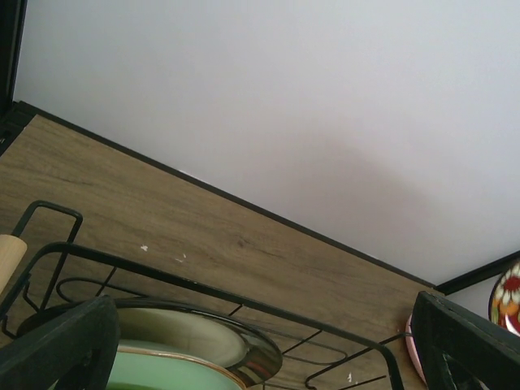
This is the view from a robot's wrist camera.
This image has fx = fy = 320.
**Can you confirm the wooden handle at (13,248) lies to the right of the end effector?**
no

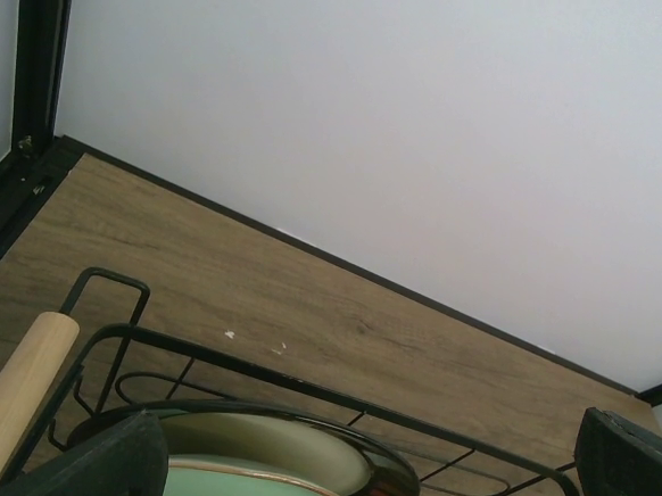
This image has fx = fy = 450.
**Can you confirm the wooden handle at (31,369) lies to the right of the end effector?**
no

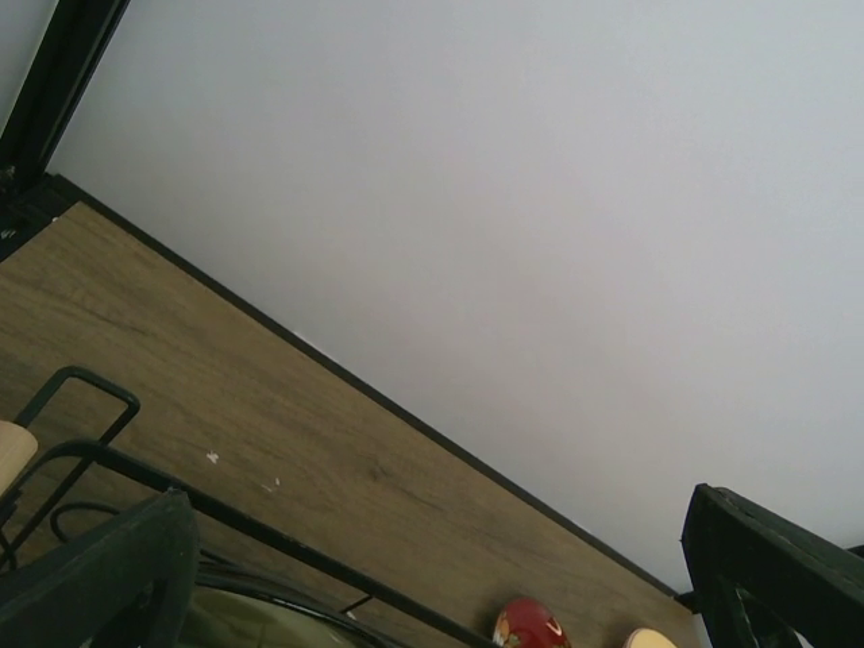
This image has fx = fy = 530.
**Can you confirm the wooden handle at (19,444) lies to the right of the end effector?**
no

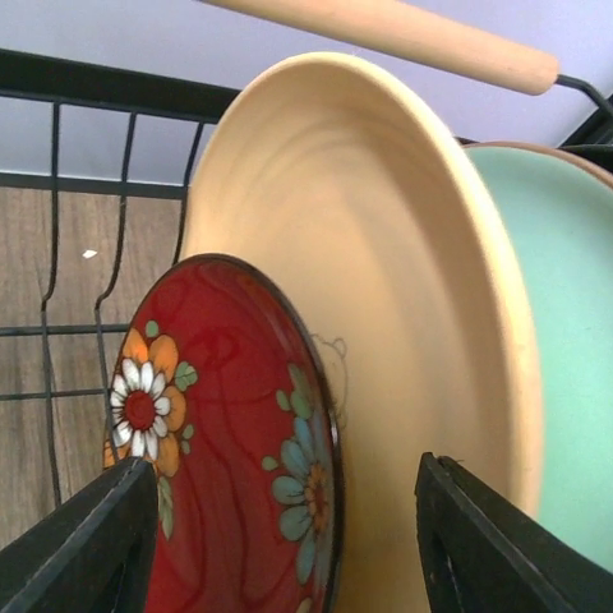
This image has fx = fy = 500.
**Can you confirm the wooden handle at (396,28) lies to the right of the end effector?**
yes

